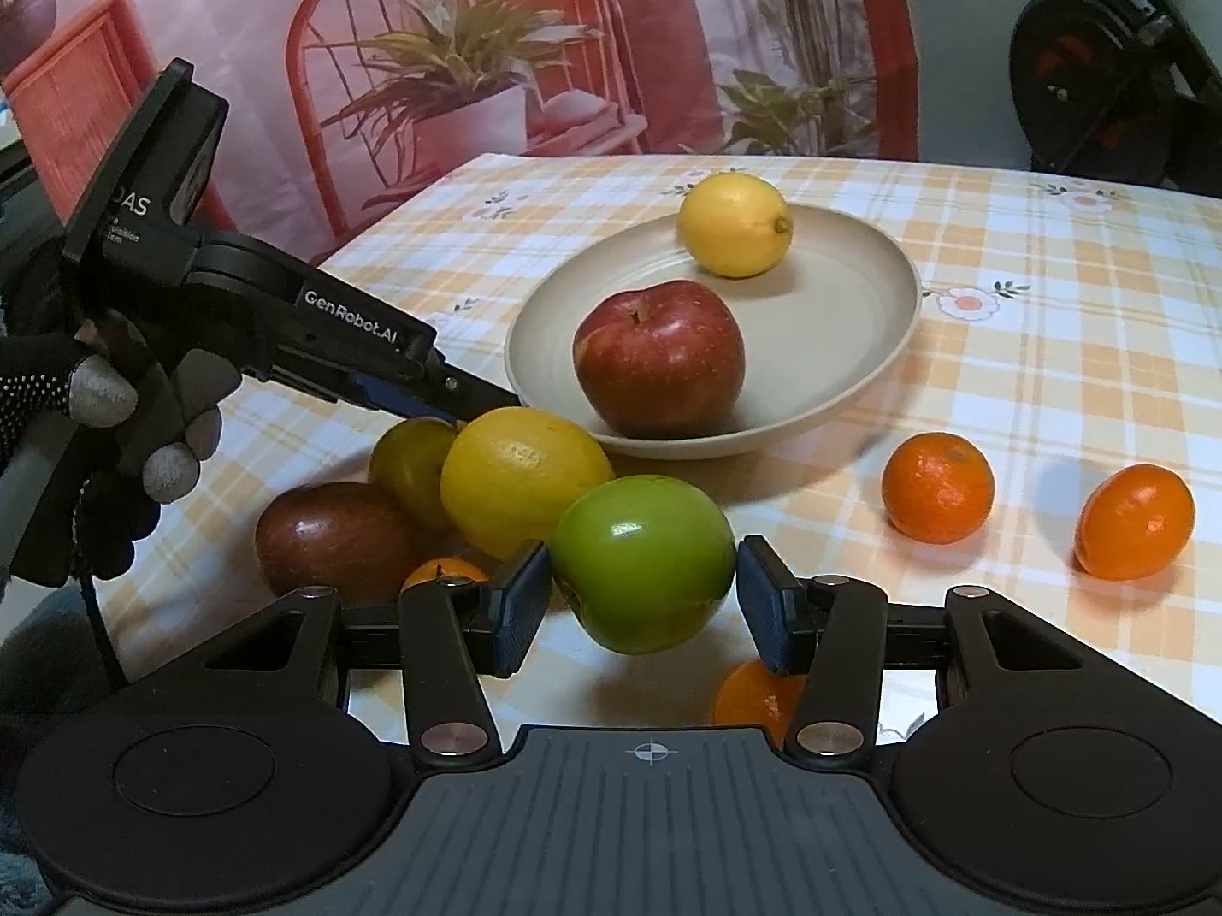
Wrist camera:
For the beige plate at (832, 316) to get to the green fruit at (641, 554), it must be dragged across the image to the left.
direction to move the beige plate at (832, 316) to reach the large yellow fruit at (518, 466), left or right: left
The depth of the large yellow fruit at (518, 466) relative to the green fruit at (641, 554), from the camera's perspective: farther.
Vertical direction of the green fruit at (641, 554) from the beige plate at (832, 316) in the frame: down
the depth move for the beige plate at (832, 316) to reach the green fruit at (641, 554), relative to the camera, is closer
Vertical direction of the beige plate at (832, 316) from the large yellow fruit at (518, 466) in the frame: up
